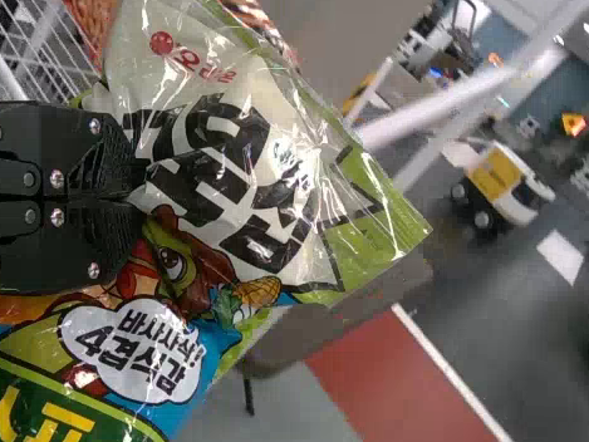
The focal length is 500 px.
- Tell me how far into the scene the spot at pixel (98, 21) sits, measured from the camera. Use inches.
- 25.6 in
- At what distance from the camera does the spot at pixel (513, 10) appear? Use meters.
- 0.457 m
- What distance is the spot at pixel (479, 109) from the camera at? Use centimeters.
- 48.7 cm
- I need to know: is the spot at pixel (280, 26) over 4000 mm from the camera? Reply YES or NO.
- NO
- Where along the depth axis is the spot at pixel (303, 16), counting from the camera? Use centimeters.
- 176.3 cm
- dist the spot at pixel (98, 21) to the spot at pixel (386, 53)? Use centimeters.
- 188.5 cm
